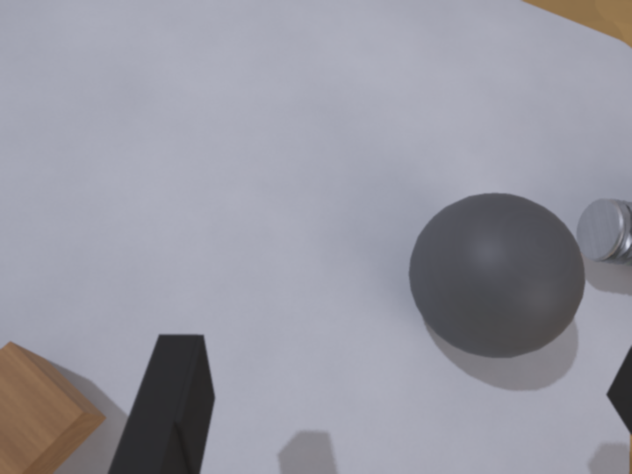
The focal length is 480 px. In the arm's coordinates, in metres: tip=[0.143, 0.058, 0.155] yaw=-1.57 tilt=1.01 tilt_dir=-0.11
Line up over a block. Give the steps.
Block: at (39, 413)
Where the gripper would land if lowered vertically: (343, 395)
Offset right in the picture ≈ -0.088 m
Offset up in the picture ≈ -0.008 m
Picture right, in the arm's axes = (cos(yaw), sin(yaw)) = (cos(-1.57), sin(-1.57)) = (0.001, -1.000)
Picture up, in the arm's axes = (-sin(yaw), cos(yaw)) = (1.000, 0.001)
Move = offset right * picture right + offset up * picture up = -0.088 * (0.001, -1.000) + (-0.008) * (1.000, 0.001) = (-0.008, 0.088) m
New position = tip + move = (0.143, 0.058) + (-0.008, 0.088) = (0.135, 0.146) m
Length of the move = sqrt((-0.008)^2 + 0.088^2) = 0.088 m
Already lined up (within 0.02 m)? 0.088 >= 0.02, so no
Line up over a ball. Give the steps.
Ball: at (497, 275)
Where the gripper would land if lowered vertically: (343, 395)
Offset right in the picture ≈ 0.035 m
Offset up in the picture ≈ 0.029 m
Picture right, in the arm's axes = (cos(yaw), sin(yaw)) = (cos(-1.57), sin(-1.57)) = (0.001, -1.000)
Picture up, in the arm's axes = (-sin(yaw), cos(yaw)) = (1.000, 0.001)
Move = offset right * picture right + offset up * picture up = 0.035 * (0.001, -1.000) + 0.029 * (1.000, 0.001) = (0.029, -0.035) m
New position = tip + move = (0.143, 0.058) + (0.029, -0.035) = (0.172, 0.023) m
Length of the move = sqrt(0.029^2 + (-0.035)^2) = 0.045 m
Already lined up (within 0.02 m)? 0.045 >= 0.02, so no
